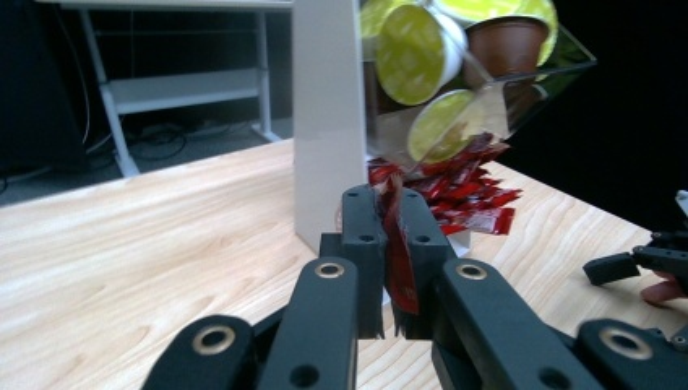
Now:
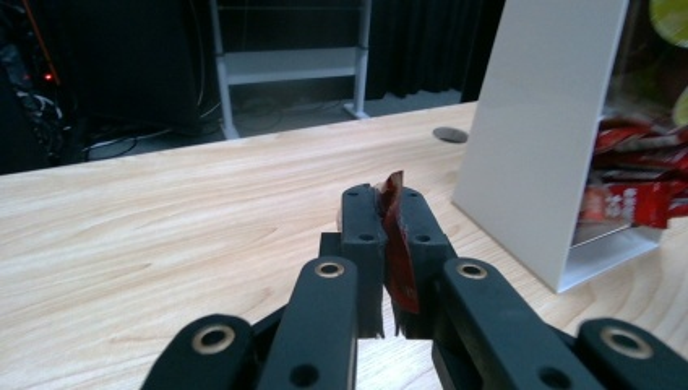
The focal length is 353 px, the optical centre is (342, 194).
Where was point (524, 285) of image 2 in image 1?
hidden
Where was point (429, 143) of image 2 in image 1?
[287, 173]
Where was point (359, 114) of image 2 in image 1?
[268, 135]
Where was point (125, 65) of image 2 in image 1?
out of view
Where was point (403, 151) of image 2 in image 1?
[259, 185]
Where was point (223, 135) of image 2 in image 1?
[118, 168]
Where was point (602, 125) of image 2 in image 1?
[373, 164]
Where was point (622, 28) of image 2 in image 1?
[363, 86]
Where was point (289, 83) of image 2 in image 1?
[191, 107]
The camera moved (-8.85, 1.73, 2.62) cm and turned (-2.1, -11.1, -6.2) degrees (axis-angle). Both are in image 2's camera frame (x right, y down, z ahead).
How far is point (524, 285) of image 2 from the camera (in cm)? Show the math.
Match in image 1: hidden, so can't triangulate
Estimated depth ≈ 26.8 cm
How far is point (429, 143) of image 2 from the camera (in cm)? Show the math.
Match in image 1: (287, 173)
Lens distortion: small
With the camera's turn undone = (287, 173) rotated by (2.1, 11.1, 6.2) degrees = (359, 158)
Disparity in x = 359 - 429 = -70 px
Pixels from centre = 359 - 342 = 17 px
Depth = (focal length · move right - pixels from centre · move ahead) / disparity = (353 · (-8.85) - 17 · 2.62) / (-70) = (-3124.05 - 44.54) / (-70) = -3168.59 / (-70) = 45.3 cm
